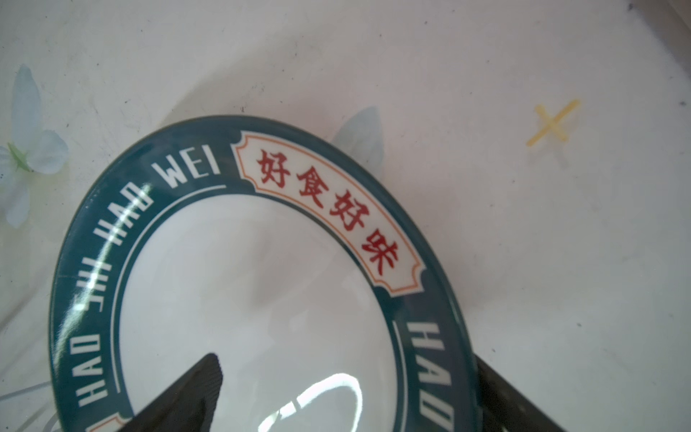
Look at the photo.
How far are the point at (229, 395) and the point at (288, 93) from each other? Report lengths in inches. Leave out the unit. 6.3
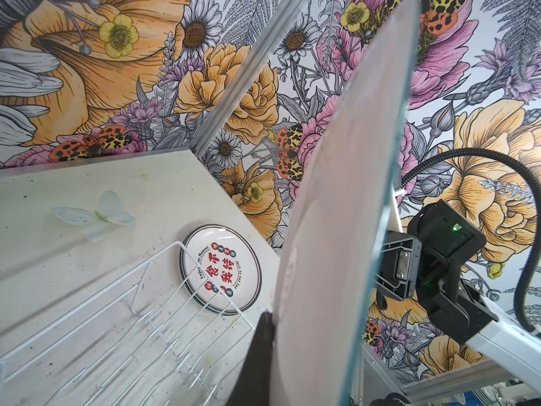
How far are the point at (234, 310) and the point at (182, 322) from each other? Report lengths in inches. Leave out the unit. 3.7
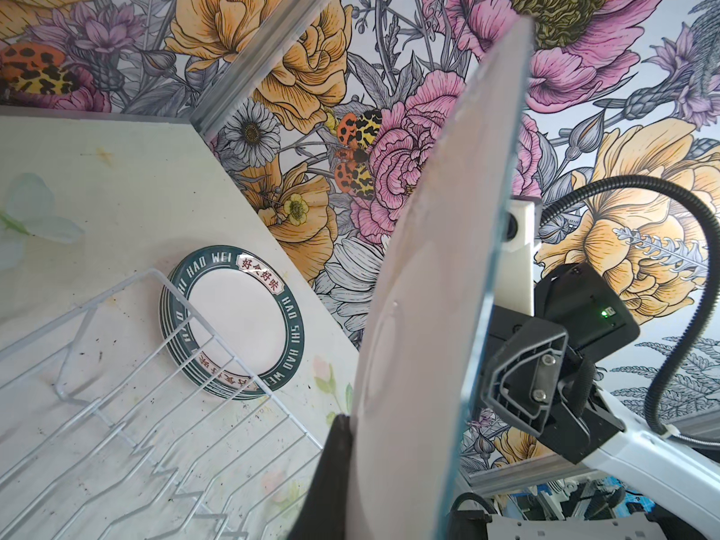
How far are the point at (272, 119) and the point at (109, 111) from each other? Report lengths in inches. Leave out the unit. 10.0
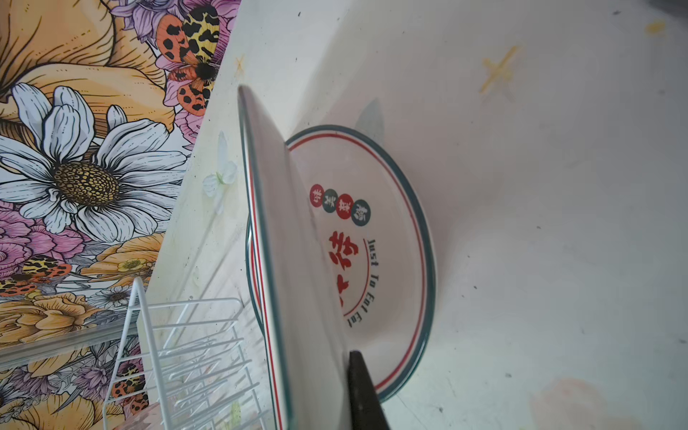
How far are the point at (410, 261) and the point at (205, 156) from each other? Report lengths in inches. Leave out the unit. 15.0
